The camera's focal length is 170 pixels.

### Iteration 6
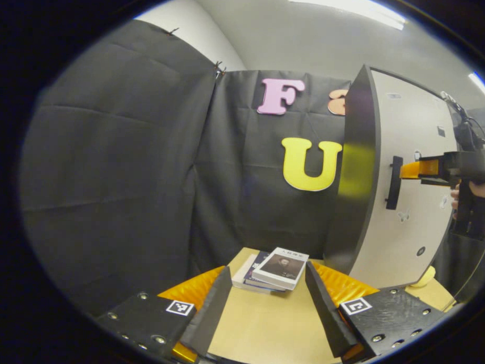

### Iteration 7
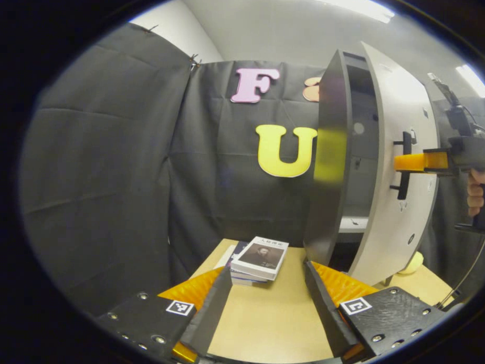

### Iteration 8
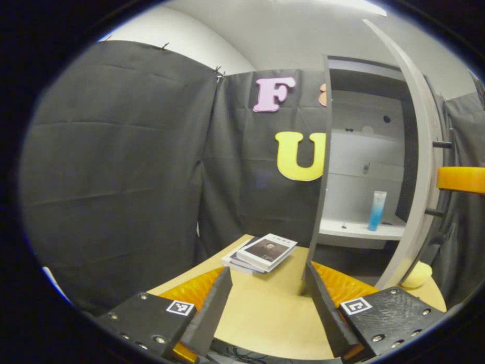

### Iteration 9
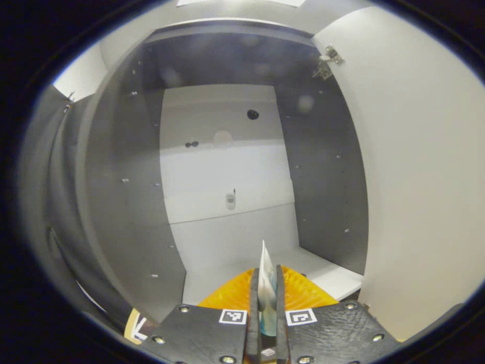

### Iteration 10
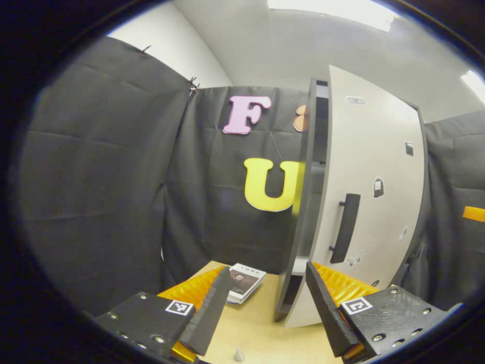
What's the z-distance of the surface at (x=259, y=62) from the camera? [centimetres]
223.4 cm
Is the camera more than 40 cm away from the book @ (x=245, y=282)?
yes
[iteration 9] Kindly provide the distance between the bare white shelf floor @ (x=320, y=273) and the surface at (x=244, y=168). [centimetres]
36.9 cm
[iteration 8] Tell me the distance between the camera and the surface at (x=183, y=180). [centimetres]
108.6 cm
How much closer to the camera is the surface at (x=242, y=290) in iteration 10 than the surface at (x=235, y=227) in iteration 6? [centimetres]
48.9 cm
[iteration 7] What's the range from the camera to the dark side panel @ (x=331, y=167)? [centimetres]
49.3 cm
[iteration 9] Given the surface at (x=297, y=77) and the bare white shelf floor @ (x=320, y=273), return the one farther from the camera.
the surface at (x=297, y=77)
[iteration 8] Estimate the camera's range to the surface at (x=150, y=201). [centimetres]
89.8 cm
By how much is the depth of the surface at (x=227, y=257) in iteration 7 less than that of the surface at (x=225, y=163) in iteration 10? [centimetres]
28.9 cm
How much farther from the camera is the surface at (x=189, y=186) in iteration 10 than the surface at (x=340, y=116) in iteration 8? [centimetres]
44.4 cm
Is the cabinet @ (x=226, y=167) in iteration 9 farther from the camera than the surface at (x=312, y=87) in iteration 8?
no
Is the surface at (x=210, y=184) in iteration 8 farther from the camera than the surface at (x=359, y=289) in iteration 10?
yes
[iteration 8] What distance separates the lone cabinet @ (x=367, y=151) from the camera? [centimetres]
56.2 cm
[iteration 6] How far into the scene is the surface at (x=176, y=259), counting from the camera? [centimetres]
85.9 cm
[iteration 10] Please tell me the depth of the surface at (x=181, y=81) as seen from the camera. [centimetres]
110.7 cm
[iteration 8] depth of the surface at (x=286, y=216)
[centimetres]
102.9 cm
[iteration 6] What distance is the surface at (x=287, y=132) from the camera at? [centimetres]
96.8 cm
